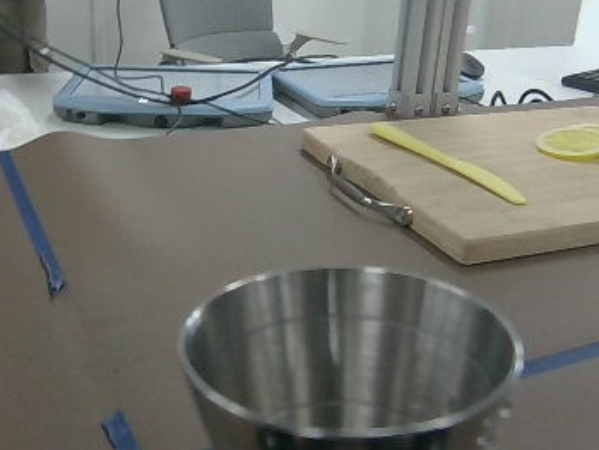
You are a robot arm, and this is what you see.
1. If you stretched a string from the point at (420, 252) straight to the point at (478, 118), how long would it be?
26.7 centimeters.
2. What is the distance between the camera and the point at (502, 122)?
72.9 centimeters.
3. Find which of the point at (151, 219) and the point at (101, 428) lies farther from the camera.
The point at (151, 219).
4. How far does the camera sit from the point at (351, 168)?
60.3 centimeters.
5. What's the distance from my viewpoint to the point at (420, 252)?
50.6 centimeters.
